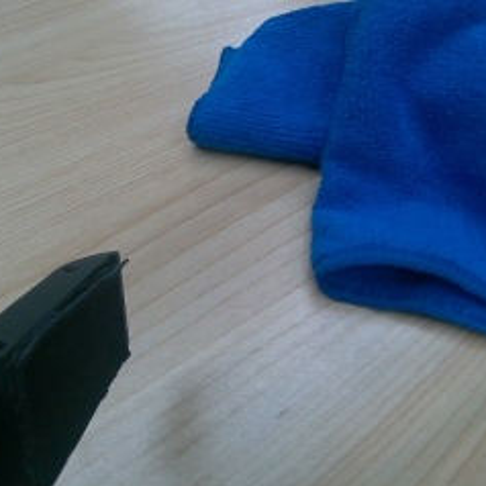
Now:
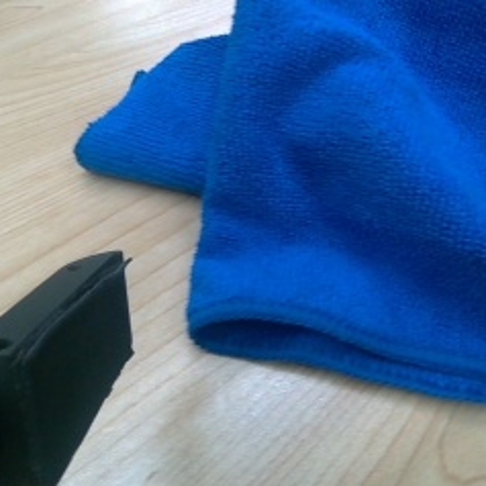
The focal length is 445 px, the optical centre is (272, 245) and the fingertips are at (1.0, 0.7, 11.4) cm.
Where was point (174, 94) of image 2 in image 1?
[273, 67]
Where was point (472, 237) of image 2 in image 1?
out of view
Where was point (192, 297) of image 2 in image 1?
[318, 246]
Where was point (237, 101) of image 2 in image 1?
[372, 56]
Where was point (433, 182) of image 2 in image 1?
out of view
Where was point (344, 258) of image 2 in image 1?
[461, 215]
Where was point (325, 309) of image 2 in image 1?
[452, 260]
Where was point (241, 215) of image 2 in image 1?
[363, 169]
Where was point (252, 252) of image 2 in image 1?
[371, 205]
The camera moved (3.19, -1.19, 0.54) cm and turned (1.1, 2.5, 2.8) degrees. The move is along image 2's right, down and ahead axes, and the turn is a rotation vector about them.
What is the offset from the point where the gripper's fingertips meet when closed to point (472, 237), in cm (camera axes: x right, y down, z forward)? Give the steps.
Match in image 1: out of view, so can't triangulate
Depth ≈ 11.3 cm
Right of the camera = (x - centre x) × depth / focal length = (472 - 272) × 11.3 / 445 = 5.1 cm
Down from the camera = (y - centre y) × depth / focal length = (237 - 245) × 11.3 / 445 = -0.2 cm
From the fingertips = (right, down, depth) - fingertips = (5.1, -0.2, 11.3) - (1.0, 0.7, 11.4) = (4.1, -0.9, -0.1) cm
Between the fingers? maybe
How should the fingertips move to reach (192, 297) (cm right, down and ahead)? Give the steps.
Match in image 1: (318, 246)
Lens distortion: small
Without the rotation = (318, 246) rotated by (-1.1, -2.5, -2.8) degrees = (299, 253)
Disparity in x = 299 - 192 = 107 px
Pixels from centre = 299 - 272 = 27 px
Depth = (focal length × move right - pixels from centre × move ahead) / disparity = (445 × 3.19 - 27 × 0.54) / 107 = (1419.55 - 14.58) / 107 = 1404.97 / 107 = 13.1 cm
Right of the camera = (x - centre x) × depth / focal length = (192 - 272) × 13.1 / 445 = -2.4 cm
Down from the camera = (y - centre y) × depth / focal length = (297 - 245) × 13.1 / 445 = 1.5 cm
From the fingertips = (right, down, depth) - fingertips = (-2.4, 1.5, 13.1) - (1.0, 0.7, 11.4) = (-3.4, 0.8, 1.7) cm
Between the fingers? no
